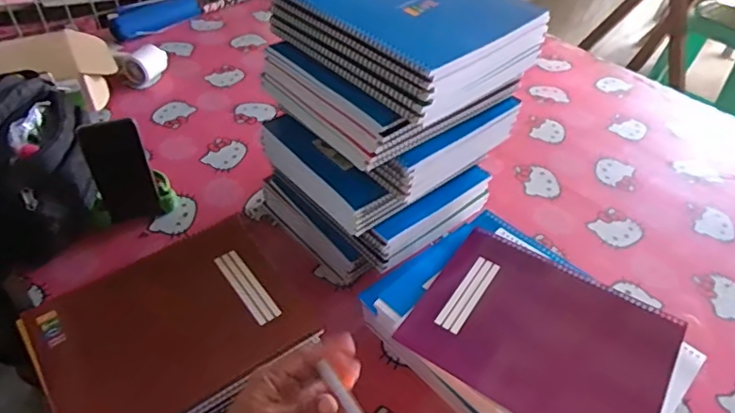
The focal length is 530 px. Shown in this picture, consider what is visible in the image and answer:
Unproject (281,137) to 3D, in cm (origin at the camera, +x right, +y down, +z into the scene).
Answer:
(-11.9, -9.6, 73.1)

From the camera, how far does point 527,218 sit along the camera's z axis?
2.784 feet

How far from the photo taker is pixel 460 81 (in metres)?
0.537

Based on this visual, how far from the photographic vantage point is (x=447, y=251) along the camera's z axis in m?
0.641

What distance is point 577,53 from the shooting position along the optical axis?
4.149 feet

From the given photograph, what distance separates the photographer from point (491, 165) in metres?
0.924

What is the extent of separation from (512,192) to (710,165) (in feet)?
1.288

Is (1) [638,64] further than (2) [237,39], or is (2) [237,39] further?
(1) [638,64]

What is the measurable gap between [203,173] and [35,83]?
272 millimetres

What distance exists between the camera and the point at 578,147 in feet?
3.251

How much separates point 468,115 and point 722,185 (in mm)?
583

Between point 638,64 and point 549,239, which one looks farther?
point 638,64

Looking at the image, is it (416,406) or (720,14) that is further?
(720,14)

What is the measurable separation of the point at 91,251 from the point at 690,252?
89.2 centimetres

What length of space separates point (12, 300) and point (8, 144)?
0.236m

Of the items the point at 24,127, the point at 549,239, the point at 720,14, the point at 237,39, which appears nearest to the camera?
the point at 24,127

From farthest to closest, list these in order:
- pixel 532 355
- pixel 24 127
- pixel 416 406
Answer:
pixel 24 127 → pixel 416 406 → pixel 532 355

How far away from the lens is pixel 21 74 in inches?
32.05

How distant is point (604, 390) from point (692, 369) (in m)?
0.095

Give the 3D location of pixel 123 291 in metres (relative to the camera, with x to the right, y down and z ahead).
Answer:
(-0.273, 0.095, 0.592)

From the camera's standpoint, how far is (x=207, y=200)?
2.809 feet

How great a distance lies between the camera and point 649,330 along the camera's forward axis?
0.557m

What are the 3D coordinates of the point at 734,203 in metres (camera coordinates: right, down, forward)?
(0.618, -0.006, 0.890)
